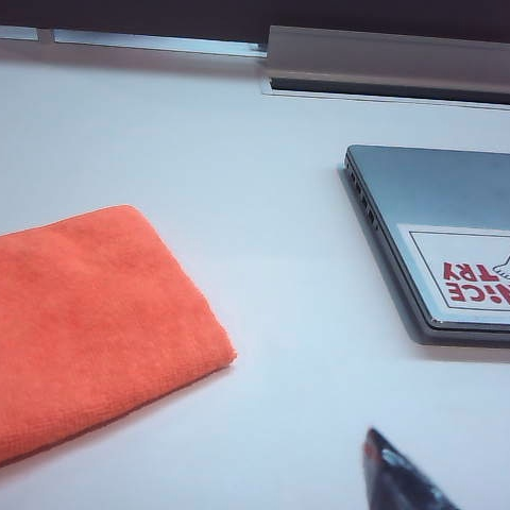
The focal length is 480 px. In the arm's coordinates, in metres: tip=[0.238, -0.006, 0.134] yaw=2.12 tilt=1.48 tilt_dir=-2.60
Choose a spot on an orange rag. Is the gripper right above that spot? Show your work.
Orange rag: pixel (47, 330)
Where the gripper would land: below the image
Gap right in the image ≈ -0.077 m
Gap up in the image ≈ 0.131 m
Image right, in the arm's axes = (cos(yaw), sin(yaw)) = (cos(2.12), sin(2.12)) = (-0.522, 0.853)
Image up, in the arm's axes = (-sin(yaw), cos(yaw)) = (-0.853, -0.522)
Move = gap right × image right + gap up × image up = -0.077 × (-0.522, 0.853) + 0.131 × (-0.853, -0.522) = (-0.072, -0.134) m
Goal = tip + move = (0.238, -0.006) + (-0.072, -0.134) = (0.166, -0.140) m
Length of the move = √((-0.072)² + (-0.134)²) = 0.152 m
Lined up (within 0.02 m)? 0.152 ≥ 0.02, so no
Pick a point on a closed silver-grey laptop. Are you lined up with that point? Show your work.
Closed silver-grey laptop: pixel (461, 235)
Where the gripper would land: below the image
Gap right in the image ≈ 0.183 m
Gap up in the image ≈ 0.236 m
Image right, in the arm's axes = (cos(yaw), sin(yaw)) = (cos(2.12), sin(2.12)) = (-0.522, 0.853)
Image up, in the arm's axes = (-sin(yaw), cos(yaw)) = (-0.853, -0.522)
Move = gap right × image right + gap up × image up = 0.183 × (-0.522, 0.853) + 0.236 × (-0.853, -0.522) = (-0.297, 0.033) m
Goal = tip + move = (0.238, -0.006) + (-0.297, 0.033) = (-0.059, 0.027) m
Length of the move = √((-0.297)² + 0.033²) = 0.299 m
Lined up (within 0.02 m)? 0.299 ≥ 0.02, so no
